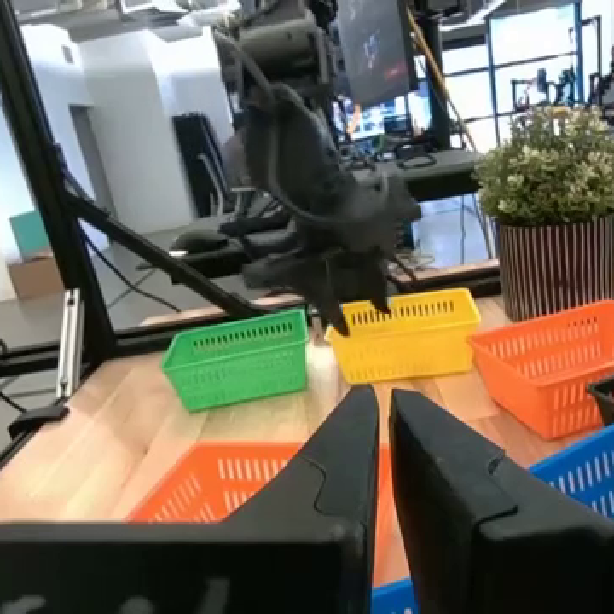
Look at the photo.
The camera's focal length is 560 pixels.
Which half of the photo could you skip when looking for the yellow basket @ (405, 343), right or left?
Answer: Left
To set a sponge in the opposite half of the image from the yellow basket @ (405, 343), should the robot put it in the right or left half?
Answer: Left
